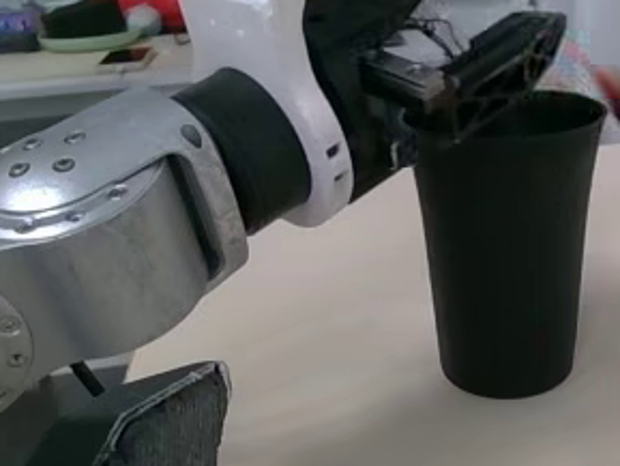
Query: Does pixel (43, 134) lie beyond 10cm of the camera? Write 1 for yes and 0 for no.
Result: 1
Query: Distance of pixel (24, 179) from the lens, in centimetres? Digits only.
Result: 22.5
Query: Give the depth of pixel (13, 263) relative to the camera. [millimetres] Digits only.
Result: 212
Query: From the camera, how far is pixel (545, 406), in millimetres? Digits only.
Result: 345
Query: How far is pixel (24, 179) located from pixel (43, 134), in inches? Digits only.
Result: 0.7
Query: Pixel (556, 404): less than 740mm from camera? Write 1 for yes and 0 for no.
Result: 1
